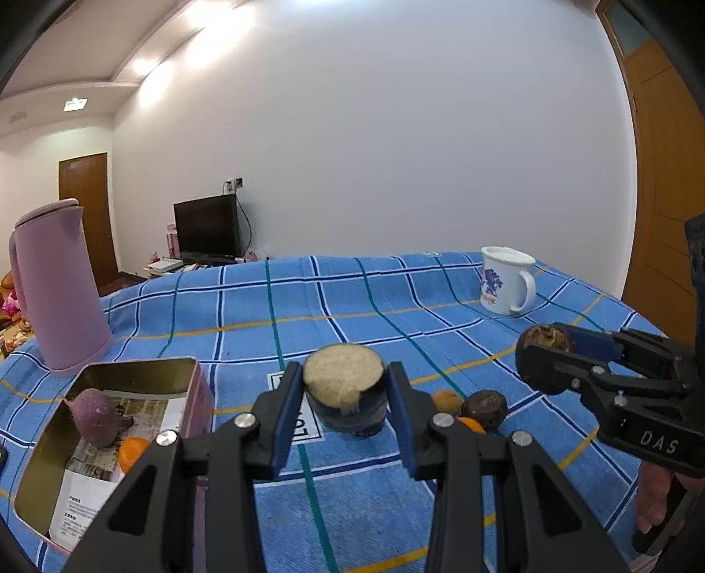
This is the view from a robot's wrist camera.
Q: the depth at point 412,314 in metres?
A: 0.400
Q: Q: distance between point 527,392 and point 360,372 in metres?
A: 0.220
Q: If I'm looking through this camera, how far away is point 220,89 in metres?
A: 1.462
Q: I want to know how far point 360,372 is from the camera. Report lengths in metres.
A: 0.112
